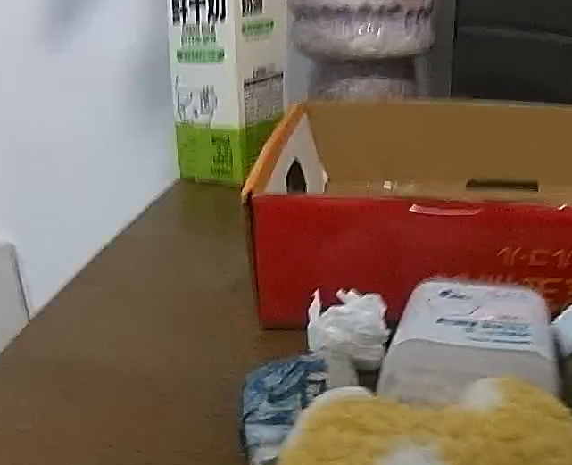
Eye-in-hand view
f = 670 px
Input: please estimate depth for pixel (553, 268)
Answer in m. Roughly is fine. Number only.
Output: 0.29
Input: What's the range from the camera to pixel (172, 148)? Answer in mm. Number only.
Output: 763
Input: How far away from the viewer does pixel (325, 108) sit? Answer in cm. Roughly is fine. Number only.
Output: 50
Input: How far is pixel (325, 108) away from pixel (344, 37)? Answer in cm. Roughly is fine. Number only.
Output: 8
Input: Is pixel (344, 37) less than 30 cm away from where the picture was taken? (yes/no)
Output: No
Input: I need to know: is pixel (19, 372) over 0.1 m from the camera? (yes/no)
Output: Yes
